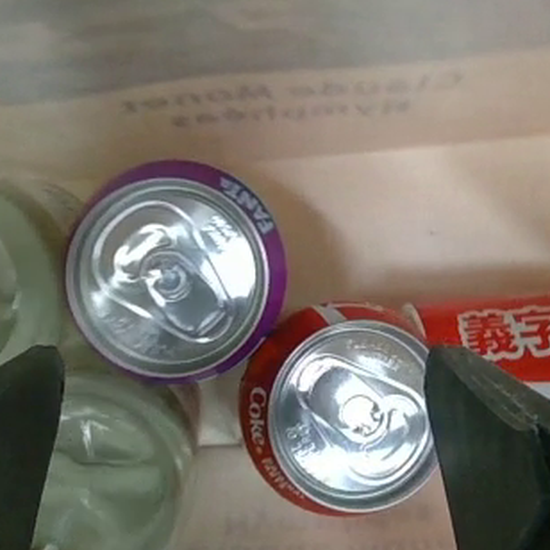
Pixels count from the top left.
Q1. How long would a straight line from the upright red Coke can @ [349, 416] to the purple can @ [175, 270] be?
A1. Roughly 2.5 inches.

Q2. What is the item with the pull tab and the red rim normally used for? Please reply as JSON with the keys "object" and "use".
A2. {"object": "soda can", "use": "holding a drink"}

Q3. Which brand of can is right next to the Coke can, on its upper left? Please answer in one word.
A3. Fanta

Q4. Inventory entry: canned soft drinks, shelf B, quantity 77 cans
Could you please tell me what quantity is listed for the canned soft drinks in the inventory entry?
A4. 77 cans

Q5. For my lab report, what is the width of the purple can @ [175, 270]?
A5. Roughly 2.2 inches.

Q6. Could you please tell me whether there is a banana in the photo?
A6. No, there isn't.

